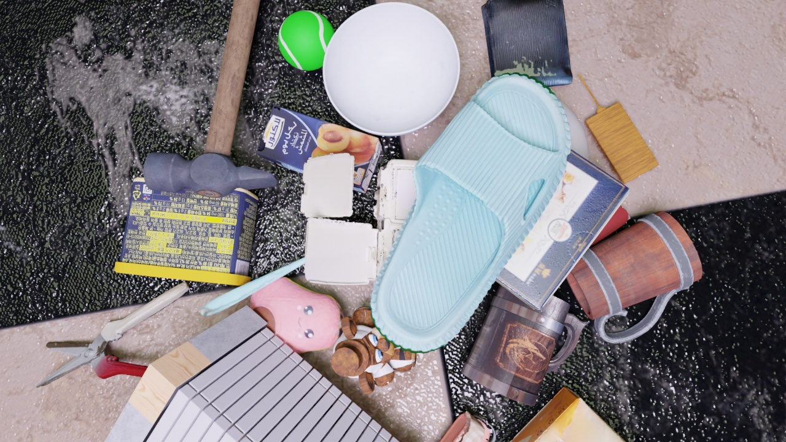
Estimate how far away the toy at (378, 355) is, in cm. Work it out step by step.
Opposite edges: (346, 316), (403, 371)
Real size parallel to the image plane ≈ 8.1 cm
Apparent size = sqrt((403 - 346)^2 + (371 - 316)^2) = 79 px
Focal length ≈ 560 px
Distance = focal length * real size / apparent size = 560 * 8.1 / 79 = 57.4 cm
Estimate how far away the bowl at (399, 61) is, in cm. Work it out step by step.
Opposite edges: (322, 70), (459, 70)
Real size parallel to the image plane ≈ 15.3 cm
Apparent size = 459 - 322 = 137 px
Distance = focal length * real size / apparent size = 560 * 15.3 / 137 = 62.5 cm
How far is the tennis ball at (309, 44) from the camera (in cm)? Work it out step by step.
Opposite edges: (305, 10), (305, 71)
Real size parallel to the image plane ≈ 6.9 cm
Apparent size = 71 - 10 = 61 px
Distance = focal length * real size / apparent size = 560 * 6.9 / 61 = 63.3 cm
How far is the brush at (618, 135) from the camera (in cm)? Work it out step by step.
Opposite edges: (578, 74), (642, 174)
Real size parallel to the image plane ≈ 13.2 cm
Apparent size = sqrt((642 - 578)^2 + (174 - 74)^2) = 119 px
Distance = focal length * real size / apparent size = 560 * 13.2 / 119 = 62.1 cm
